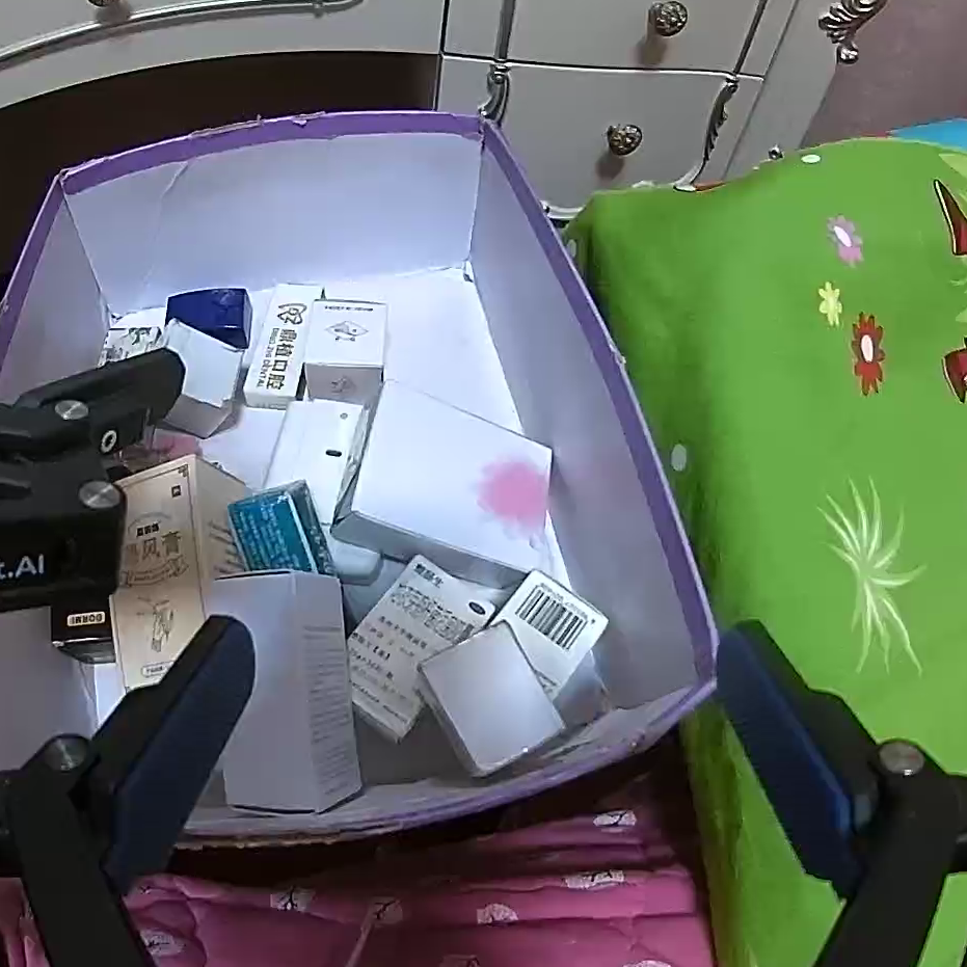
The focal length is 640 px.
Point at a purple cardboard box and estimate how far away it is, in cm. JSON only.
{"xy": [595, 430], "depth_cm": 24.7}
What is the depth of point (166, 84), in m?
0.413
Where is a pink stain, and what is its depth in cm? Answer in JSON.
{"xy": [515, 493], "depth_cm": 28.3}
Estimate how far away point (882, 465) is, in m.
0.223
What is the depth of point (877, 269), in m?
0.237
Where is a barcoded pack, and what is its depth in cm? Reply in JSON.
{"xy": [556, 619], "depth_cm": 25.0}
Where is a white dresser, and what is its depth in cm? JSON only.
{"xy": [270, 6], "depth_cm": 32.2}
